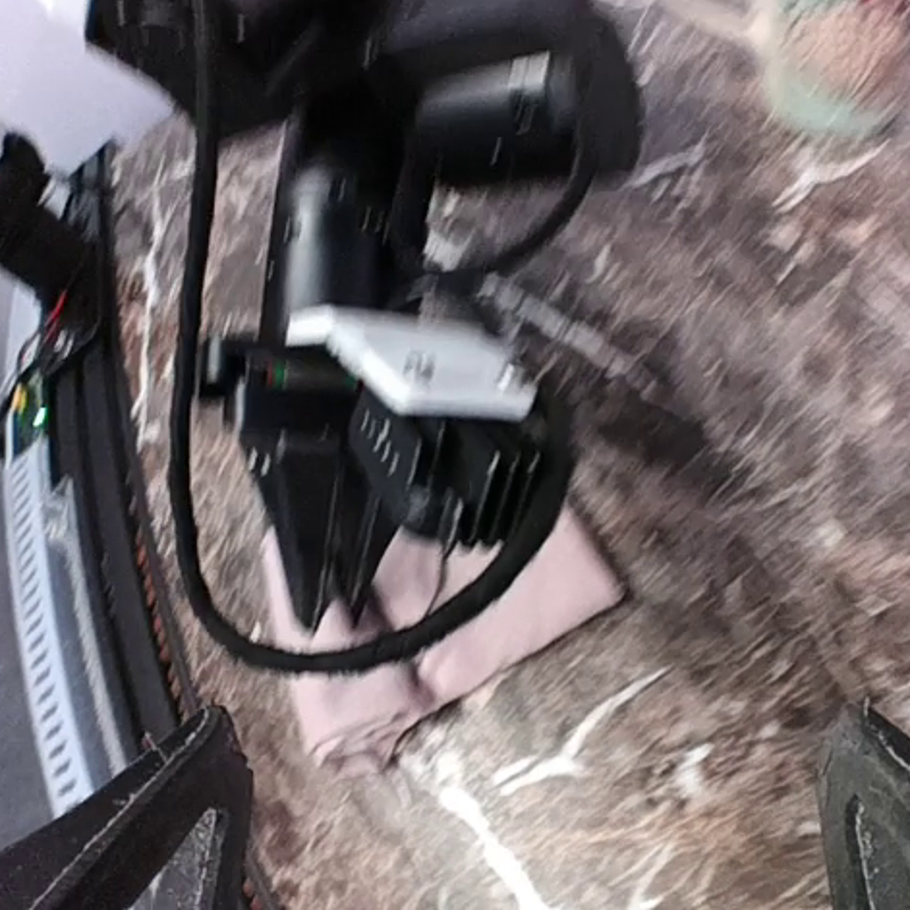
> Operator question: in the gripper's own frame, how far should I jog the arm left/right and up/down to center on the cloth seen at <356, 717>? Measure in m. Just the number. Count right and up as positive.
[-0.06, -0.08]
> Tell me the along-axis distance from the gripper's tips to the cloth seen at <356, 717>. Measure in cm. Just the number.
8
